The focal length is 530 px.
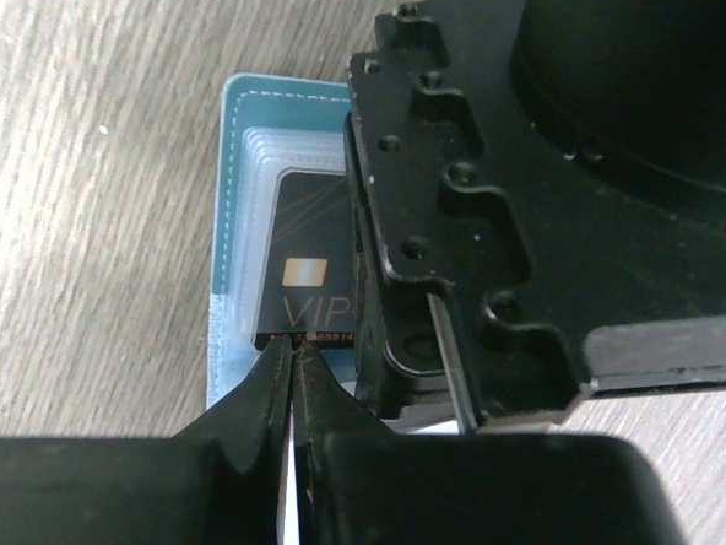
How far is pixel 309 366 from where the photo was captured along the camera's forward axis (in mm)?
118

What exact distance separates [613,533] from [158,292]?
0.130 m

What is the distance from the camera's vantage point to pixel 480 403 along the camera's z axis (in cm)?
5.7

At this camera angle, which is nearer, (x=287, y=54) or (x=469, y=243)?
(x=469, y=243)

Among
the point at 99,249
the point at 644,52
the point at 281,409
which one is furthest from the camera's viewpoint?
the point at 99,249

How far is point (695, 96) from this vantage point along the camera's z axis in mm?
57

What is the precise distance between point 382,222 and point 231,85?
0.070m

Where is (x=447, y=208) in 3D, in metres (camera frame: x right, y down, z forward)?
(0.011, -0.008, 0.071)

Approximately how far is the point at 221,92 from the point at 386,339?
0.089 m

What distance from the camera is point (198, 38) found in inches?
4.88

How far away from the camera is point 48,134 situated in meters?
0.118

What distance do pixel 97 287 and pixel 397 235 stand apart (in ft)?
0.322

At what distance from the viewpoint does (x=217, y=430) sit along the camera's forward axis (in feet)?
0.265

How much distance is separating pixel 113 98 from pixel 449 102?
8.4 cm

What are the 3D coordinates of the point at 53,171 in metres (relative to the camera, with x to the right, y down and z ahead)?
(-0.075, -0.025, 0.121)

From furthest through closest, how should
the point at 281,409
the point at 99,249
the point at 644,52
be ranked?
1. the point at 99,249
2. the point at 281,409
3. the point at 644,52

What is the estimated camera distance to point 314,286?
13.8cm

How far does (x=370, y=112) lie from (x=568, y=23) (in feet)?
0.098

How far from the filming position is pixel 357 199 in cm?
9.1

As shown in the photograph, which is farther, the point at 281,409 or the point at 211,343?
the point at 211,343

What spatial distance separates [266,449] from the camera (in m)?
0.072

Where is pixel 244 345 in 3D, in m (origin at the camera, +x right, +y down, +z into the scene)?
(-0.033, 0.020, 0.145)
